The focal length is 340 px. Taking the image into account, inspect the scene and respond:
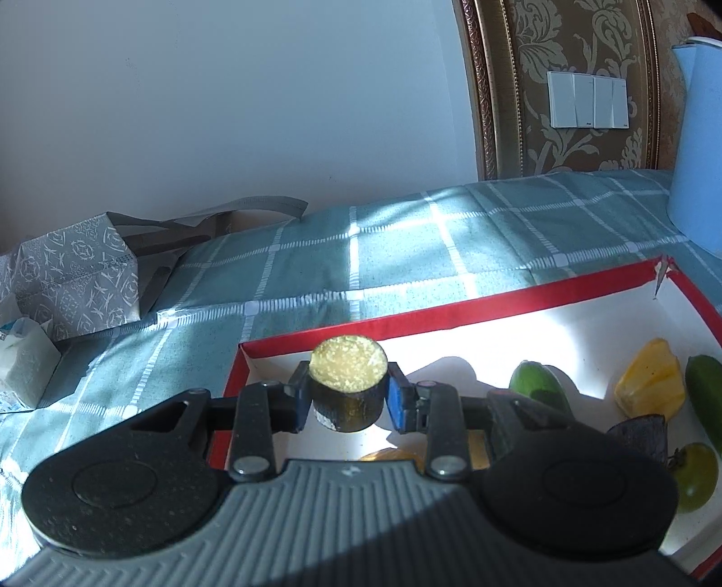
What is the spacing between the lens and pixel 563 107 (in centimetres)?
37.3

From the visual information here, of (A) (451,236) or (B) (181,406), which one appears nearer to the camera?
(B) (181,406)

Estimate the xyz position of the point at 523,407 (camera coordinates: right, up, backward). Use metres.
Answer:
(0.048, -0.033, -0.080)

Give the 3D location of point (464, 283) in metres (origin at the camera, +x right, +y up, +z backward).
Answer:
(0.089, 0.002, -0.254)

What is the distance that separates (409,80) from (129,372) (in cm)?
51.8

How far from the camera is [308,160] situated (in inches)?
20.16

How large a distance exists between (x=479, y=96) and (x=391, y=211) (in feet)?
0.697

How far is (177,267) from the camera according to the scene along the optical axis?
1.236ft

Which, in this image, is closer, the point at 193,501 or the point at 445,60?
the point at 193,501

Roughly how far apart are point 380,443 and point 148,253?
1.034 ft

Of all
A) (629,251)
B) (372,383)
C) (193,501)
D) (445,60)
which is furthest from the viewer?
(445,60)

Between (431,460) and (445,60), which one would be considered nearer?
(431,460)

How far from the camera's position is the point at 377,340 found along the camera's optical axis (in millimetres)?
203

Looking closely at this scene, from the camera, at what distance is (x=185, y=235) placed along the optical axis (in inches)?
16.20

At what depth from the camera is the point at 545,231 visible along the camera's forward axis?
0.941 ft

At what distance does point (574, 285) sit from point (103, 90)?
734mm

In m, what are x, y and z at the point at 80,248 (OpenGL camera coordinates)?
(-0.285, 0.040, -0.268)

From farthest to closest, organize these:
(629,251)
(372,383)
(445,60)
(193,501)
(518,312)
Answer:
(445,60)
(629,251)
(518,312)
(372,383)
(193,501)

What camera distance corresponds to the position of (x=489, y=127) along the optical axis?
0.396 meters

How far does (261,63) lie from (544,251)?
0.463m

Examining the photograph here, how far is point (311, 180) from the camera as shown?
533 millimetres

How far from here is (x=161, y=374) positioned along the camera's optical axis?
0.241 meters

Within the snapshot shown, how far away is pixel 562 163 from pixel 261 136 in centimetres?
48.7
